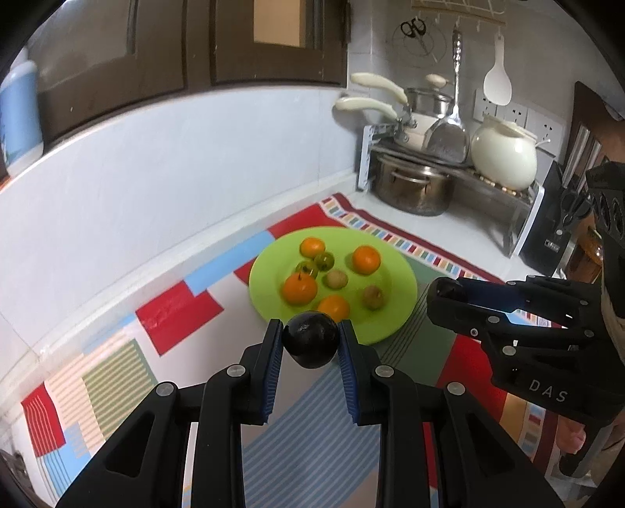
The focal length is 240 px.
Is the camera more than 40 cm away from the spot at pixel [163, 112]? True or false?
false

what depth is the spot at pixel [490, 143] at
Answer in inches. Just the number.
12.0

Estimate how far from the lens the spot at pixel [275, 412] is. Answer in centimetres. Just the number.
19.4

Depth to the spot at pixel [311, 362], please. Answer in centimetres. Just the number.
11.1

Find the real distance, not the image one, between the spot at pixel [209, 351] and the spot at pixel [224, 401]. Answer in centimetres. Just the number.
20.5

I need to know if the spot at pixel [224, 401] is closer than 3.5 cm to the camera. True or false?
false

